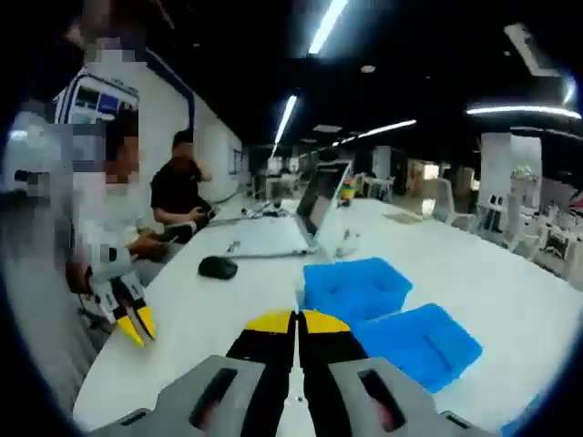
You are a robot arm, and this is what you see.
estimated depth of point (x=376, y=155) = 464.2 centimetres
point (x=369, y=302) observed depth = 25.6 centimetres
Euclidean point (x=376, y=155)–point (x=314, y=96) = 227.3 centimetres
point (x=281, y=222) depth from viewpoint = 78.2 centimetres
depth at point (x=286, y=96) = 352.0 centimetres
